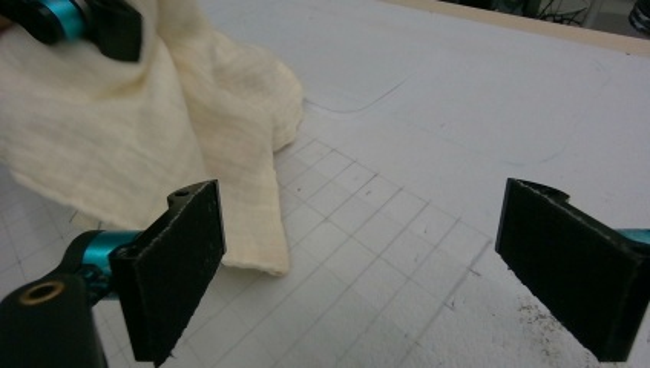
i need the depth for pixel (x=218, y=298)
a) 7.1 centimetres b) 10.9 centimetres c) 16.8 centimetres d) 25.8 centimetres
c) 16.8 centimetres
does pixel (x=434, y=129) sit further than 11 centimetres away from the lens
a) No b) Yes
b) Yes
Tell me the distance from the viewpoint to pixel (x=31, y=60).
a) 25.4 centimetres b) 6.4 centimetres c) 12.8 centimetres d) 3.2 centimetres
c) 12.8 centimetres
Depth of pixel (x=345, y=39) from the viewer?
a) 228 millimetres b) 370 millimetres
b) 370 millimetres
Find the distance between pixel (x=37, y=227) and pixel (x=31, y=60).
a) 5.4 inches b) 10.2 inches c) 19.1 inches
a) 5.4 inches
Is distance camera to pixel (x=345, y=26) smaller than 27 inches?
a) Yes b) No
a) Yes
